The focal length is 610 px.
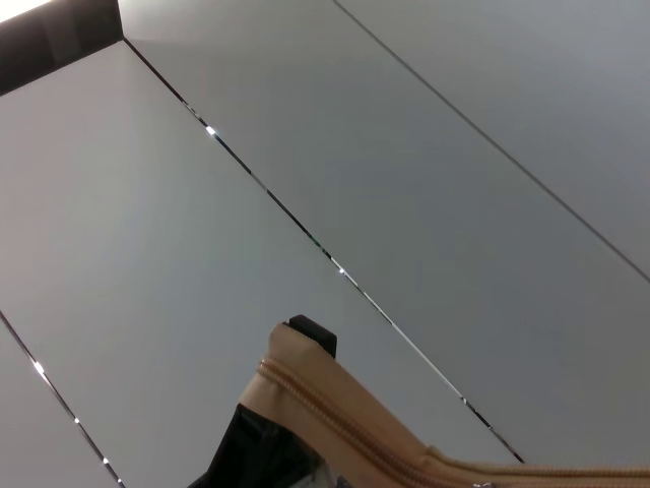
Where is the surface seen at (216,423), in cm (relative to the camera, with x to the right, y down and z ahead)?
(-14.6, 22.5, 78.2)

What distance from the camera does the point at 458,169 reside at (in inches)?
37.89

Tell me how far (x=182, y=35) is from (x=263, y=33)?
133 mm

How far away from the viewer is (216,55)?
1.01 metres

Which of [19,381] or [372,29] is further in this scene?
[372,29]

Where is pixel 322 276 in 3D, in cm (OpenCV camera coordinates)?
(-1.4, 4.4, 88.0)

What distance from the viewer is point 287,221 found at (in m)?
0.91

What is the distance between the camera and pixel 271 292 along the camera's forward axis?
0.86 m

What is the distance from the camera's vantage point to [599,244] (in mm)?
928

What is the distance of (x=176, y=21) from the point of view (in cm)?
102.9

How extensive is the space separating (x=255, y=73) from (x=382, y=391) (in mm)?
544

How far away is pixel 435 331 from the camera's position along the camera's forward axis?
0.85 metres

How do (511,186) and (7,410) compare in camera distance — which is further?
(511,186)

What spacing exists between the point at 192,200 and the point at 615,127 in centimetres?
69.4

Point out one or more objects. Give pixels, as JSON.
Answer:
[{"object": "zipper", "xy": [335, 432]}]

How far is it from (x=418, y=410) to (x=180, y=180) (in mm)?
479

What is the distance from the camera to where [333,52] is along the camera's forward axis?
1.04 metres

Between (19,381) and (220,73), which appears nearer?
(19,381)
